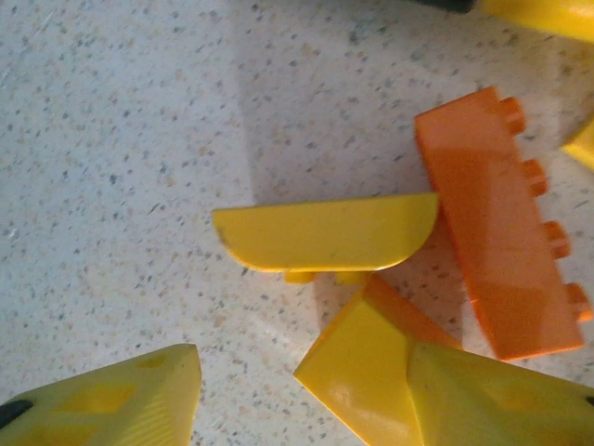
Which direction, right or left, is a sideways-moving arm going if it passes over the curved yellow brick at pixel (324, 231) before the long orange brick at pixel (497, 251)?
right
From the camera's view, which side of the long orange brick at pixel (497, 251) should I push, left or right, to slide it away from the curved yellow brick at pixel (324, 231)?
left
